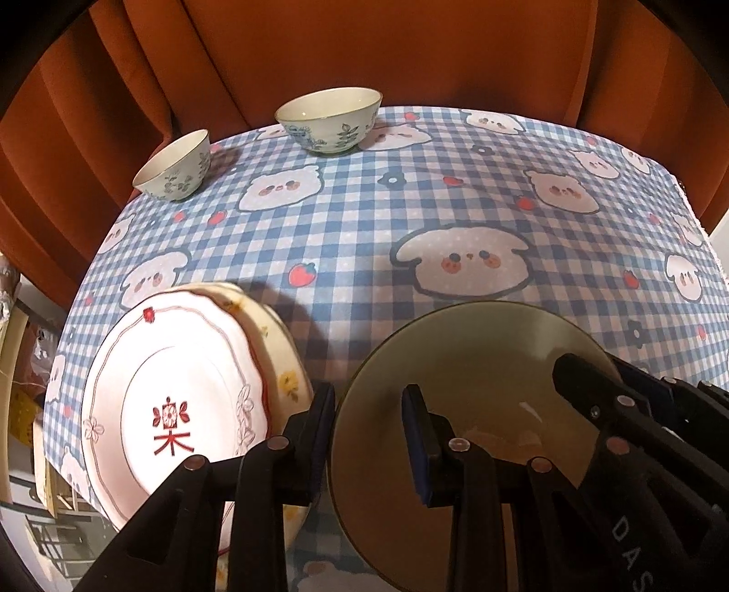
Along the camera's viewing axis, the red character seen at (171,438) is 140mm out.
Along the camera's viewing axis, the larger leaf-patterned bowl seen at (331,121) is 228mm out.
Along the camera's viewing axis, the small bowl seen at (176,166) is 237mm out.
